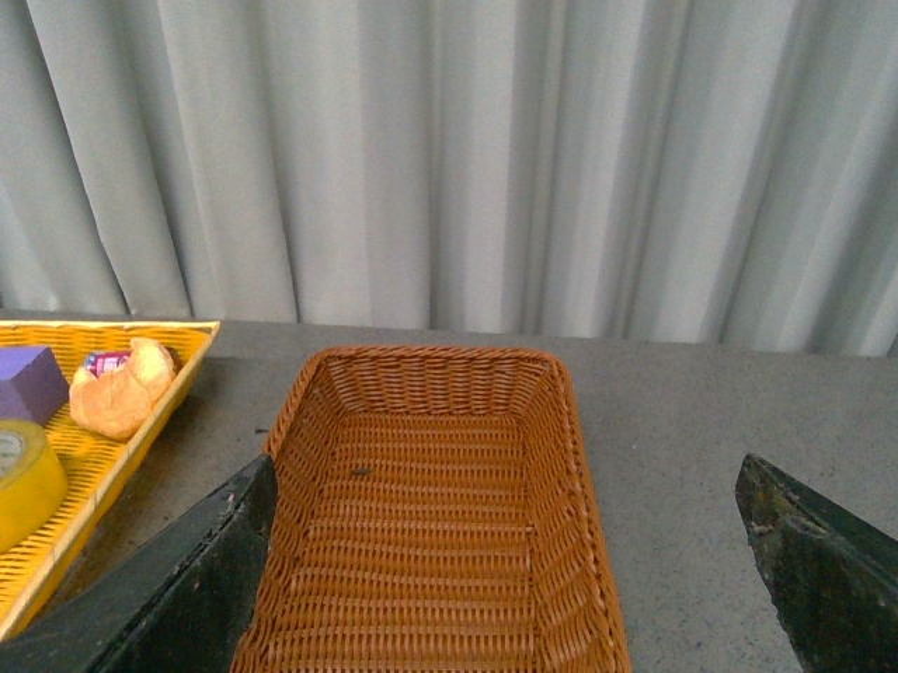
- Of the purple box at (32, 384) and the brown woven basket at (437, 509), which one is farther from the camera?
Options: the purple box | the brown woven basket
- the purple box
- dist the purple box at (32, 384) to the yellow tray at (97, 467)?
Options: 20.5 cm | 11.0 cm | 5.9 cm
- 11.0 cm
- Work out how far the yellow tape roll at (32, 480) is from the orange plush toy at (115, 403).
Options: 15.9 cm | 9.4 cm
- 9.4 cm
